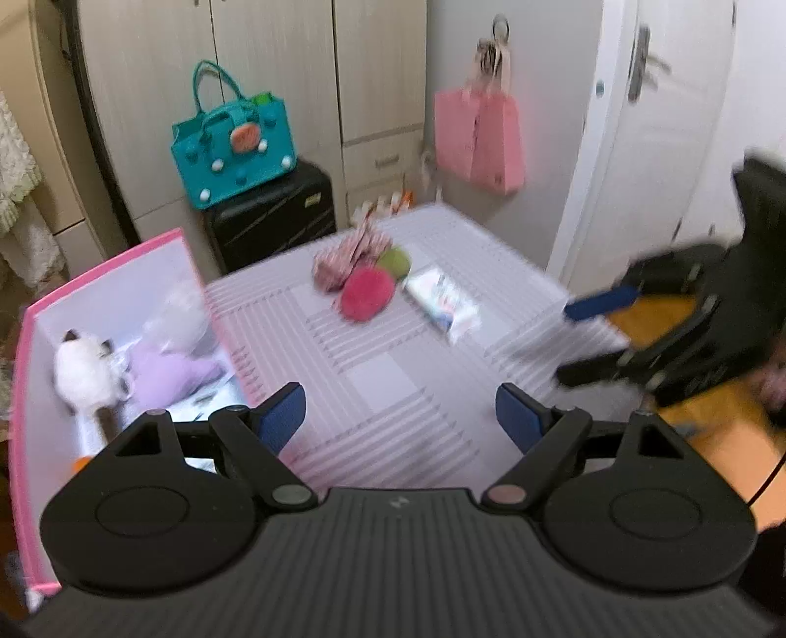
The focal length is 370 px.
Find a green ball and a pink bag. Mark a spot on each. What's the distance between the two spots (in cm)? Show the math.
Green ball: at (396, 261), depth ≈ 40.6 cm
Pink bag: at (479, 140), depth ≈ 96.8 cm
Difference in the image plane ≈ 48.6 cm
Depth difference = 96.8 − 40.6 = 56.2 cm
Total distance = √(difference in the image plane² + depth difference²) = √(48.6² + 56.2²) = 74.3 cm
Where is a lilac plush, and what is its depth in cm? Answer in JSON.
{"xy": [167, 376], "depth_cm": 28.1}
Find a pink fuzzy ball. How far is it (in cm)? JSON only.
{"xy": [367, 293], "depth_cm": 36.8}
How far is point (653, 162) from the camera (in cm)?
91.7
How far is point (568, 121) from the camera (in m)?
0.75
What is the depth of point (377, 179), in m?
1.31
